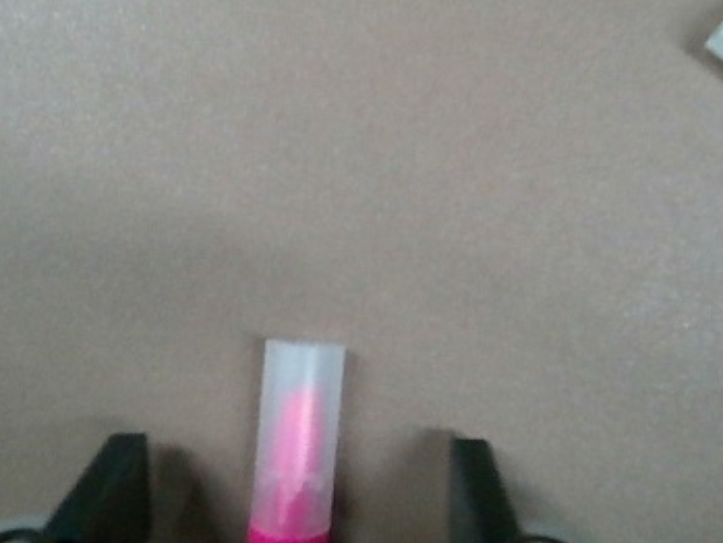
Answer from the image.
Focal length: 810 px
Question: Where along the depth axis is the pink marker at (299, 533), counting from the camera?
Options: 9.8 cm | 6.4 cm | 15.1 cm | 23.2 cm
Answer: 15.1 cm

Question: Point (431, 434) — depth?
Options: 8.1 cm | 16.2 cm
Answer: 16.2 cm

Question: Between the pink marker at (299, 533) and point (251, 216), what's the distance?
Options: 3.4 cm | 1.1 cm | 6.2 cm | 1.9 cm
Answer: 6.2 cm

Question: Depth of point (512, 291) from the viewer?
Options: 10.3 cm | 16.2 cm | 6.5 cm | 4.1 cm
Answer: 16.2 cm

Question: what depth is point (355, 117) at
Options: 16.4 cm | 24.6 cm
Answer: 16.4 cm

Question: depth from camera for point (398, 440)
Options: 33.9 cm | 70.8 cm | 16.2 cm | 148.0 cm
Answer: 16.2 cm

